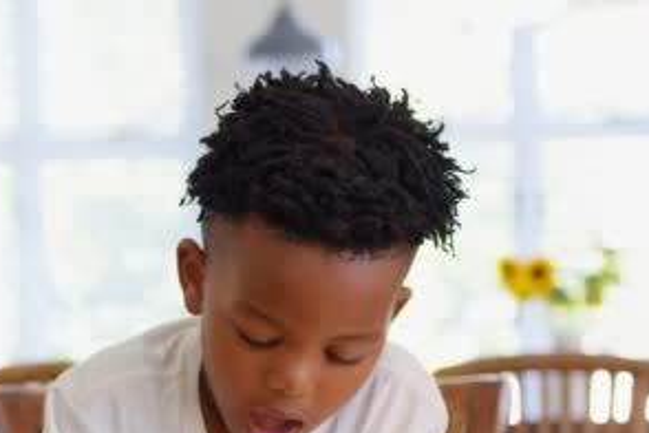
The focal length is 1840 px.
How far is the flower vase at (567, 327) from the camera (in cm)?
425.8
